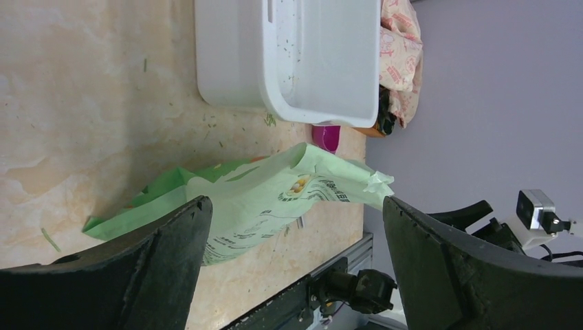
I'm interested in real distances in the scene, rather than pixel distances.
distance from pixel <225, 71> to pixel <262, 296> is roughly 387 millimetres
For pixel <161, 20> versus pixel <447, 295>, closer to the camera is pixel <447, 295>.
Measured from the camera, pixel <357, 195> is 332 millimetres away.
The depth of pixel <225, 71> exceeds that of pixel <5, 170> by 95 millimetres.
Going straight from pixel <5, 170> to pixel <447, 295> covers 319 millimetres.
Seen from the camera, pixel <77, 132> lies at a depth of 276 millimetres.
Pixel <161, 20> and pixel <357, 195> are 301 millimetres apart.
The camera depth at pixel <262, 296> is 521 millimetres.
